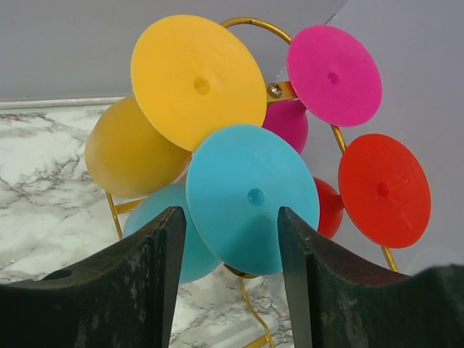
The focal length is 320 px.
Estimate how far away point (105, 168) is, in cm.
23.9
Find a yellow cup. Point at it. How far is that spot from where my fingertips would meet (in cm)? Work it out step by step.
Where the fingertips would meet: pixel (229, 214), depth ≈ 14.9 cm
Yellow cup: pixel (130, 160), depth ≈ 22.4 cm
Forward = object depth - fingertip depth = 22.4 - 14.9 = 7.5 cm
Right of the fingertips ≈ -7.3 cm
Down from the fingertips ≈ -2.8 cm
Straight-line distance = sqrt(forward^2 + right^2 + down^2) = sqrt(7.5^2 + (-7.3)^2 + (-2.8)^2) = 10.8 cm
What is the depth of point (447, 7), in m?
0.324
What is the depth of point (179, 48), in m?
0.156
